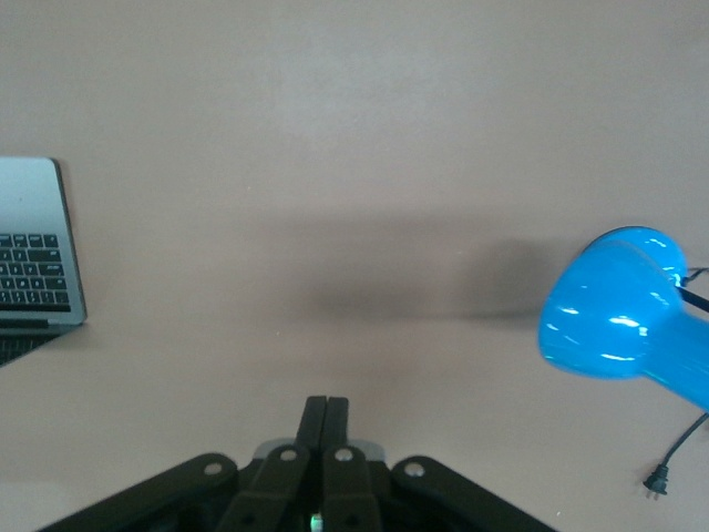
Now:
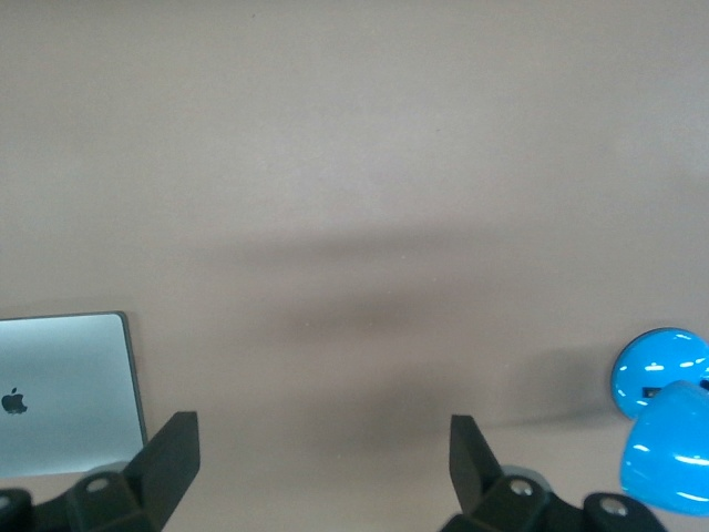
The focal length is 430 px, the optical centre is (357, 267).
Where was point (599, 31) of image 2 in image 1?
out of view
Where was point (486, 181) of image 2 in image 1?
[454, 37]
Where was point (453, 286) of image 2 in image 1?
[407, 158]
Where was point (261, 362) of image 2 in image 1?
[198, 227]
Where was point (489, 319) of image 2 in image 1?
[444, 200]
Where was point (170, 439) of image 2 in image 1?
on the gripper
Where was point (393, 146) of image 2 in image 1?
out of view
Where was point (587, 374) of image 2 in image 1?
[546, 270]
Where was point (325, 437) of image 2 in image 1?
[263, 312]
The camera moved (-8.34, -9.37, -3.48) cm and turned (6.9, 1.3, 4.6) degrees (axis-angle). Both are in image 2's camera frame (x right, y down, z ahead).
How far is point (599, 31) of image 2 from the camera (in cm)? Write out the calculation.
Match in image 1: out of view, so can't triangulate
Depth by eye ≈ 50.0 cm
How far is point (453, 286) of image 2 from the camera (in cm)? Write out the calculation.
Match in image 1: (407, 158)
Lens distortion: small
Without the rotation = (407, 158) rotated by (-6.9, -1.3, -4.6) degrees = (389, 209)
Disparity in y = 209 - 286 = -77 px
Pixels from centre = 209 - 267 = -58 px
Depth = (focal length · move down - pixels from centre · move ahead) / disparity = (430 · (-9.37) - (-58) · (-3.48)) / (-77) = (-4029.1 - 201.84) / (-77) = -4230.94 / (-77) = 54.9 cm
